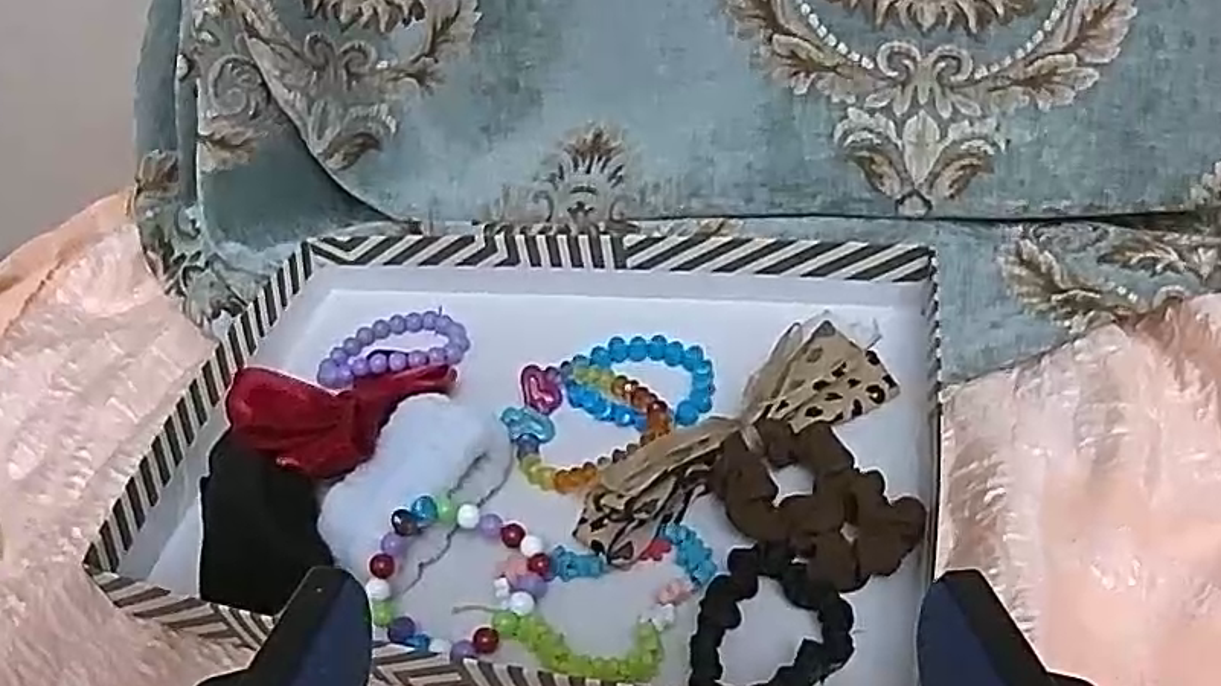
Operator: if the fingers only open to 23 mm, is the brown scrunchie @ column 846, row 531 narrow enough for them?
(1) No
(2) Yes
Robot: (1) No
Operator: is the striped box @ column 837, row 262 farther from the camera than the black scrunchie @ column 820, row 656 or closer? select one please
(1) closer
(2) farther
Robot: (2) farther
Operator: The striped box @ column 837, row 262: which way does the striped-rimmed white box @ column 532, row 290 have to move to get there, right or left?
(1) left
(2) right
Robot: (2) right
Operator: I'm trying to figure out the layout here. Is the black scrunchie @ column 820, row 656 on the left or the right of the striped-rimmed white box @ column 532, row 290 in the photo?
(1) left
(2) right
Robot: (2) right
